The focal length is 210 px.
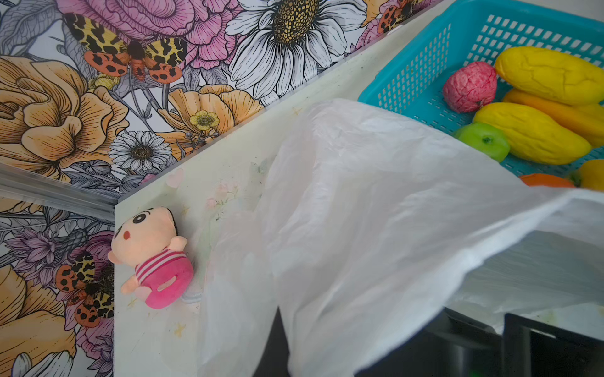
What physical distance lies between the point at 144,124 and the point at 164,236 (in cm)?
23.5

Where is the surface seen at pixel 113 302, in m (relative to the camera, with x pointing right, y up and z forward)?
(-0.424, -0.262, 0.492)

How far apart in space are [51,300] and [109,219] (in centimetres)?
20.8

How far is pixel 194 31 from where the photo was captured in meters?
0.367

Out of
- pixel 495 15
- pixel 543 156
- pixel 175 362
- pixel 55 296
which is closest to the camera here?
pixel 543 156

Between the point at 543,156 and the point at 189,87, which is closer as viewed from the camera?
the point at 543,156

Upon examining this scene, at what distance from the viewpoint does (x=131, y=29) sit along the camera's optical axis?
1.087 ft

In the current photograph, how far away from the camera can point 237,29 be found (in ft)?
1.281

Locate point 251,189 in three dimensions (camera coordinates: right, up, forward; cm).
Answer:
(-9.4, -1.4, 45.2)

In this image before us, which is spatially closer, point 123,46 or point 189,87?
point 123,46

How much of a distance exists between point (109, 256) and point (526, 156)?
2.311 feet

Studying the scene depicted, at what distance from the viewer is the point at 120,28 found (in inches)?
12.85

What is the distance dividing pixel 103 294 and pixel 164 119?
400 mm

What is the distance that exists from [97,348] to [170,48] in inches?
22.57

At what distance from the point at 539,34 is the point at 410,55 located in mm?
170

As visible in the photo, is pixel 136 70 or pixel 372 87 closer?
pixel 372 87

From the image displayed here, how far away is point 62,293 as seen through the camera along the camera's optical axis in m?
0.420

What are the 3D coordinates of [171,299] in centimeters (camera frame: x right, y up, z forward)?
(-21.7, -19.2, 37.0)

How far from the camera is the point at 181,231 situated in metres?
0.465

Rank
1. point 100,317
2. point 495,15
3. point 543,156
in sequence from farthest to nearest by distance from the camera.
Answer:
point 100,317, point 495,15, point 543,156

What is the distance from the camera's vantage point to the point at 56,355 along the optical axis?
375 mm

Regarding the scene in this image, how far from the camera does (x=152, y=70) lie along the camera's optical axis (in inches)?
15.23

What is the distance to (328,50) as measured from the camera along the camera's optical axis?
0.498m
